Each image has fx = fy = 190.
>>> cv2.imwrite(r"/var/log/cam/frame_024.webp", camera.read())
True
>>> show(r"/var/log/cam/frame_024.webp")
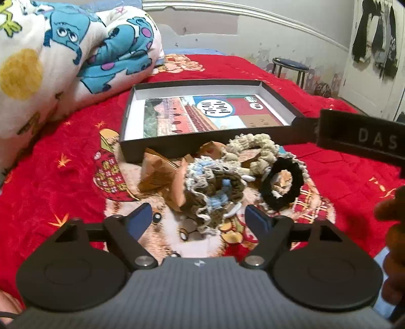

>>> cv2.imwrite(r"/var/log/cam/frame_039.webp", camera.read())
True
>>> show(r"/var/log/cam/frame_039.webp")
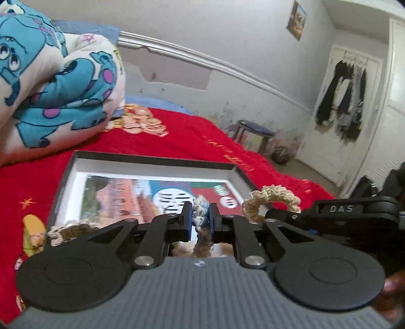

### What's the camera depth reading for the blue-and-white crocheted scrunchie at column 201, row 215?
around 13.1 cm

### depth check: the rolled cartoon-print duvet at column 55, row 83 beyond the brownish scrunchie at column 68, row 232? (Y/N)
Y

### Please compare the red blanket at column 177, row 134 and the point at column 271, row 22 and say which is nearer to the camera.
the red blanket at column 177, row 134

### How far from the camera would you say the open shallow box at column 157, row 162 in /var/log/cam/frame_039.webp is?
around 33.6 cm

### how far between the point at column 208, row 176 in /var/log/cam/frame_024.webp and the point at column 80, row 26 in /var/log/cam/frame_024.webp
around 42.7 cm

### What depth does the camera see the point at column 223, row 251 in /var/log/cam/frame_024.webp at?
around 16.9 cm

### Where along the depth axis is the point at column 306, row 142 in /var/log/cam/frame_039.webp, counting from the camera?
around 268.7 cm

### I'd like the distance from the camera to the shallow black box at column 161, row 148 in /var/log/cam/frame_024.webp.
around 25.6 cm

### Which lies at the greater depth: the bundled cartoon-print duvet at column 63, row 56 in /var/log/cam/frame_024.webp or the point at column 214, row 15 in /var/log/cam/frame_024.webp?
the point at column 214, row 15 in /var/log/cam/frame_024.webp

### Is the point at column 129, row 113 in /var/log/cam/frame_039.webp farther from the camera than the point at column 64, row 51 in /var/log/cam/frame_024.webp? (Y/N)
Y

